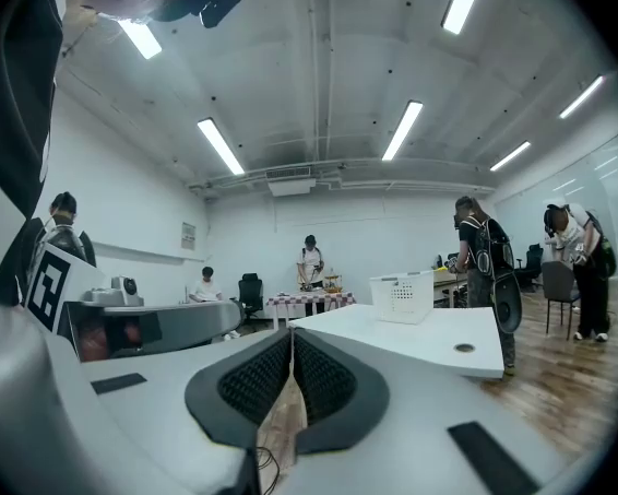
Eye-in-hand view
(1) what is distance of the basket seen at [402, 296] to the camera
[meters]
Solution: 0.65 meters
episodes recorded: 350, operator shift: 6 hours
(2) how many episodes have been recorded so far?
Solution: 350 episodes have been recorded.
(3) Which is nearer to the camera, would you say: point [340, 157] or the table seen at [425, 338]?
Solution: the table seen at [425, 338]
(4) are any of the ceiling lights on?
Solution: Yes, the ceiling lights are on.
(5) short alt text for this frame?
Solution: People working in a white-walled robotics workspace
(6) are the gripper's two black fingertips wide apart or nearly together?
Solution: nearly together
(7) Which is farther away in this picture, point [233, 251] or point [210, 167]?
Solution: point [233, 251]
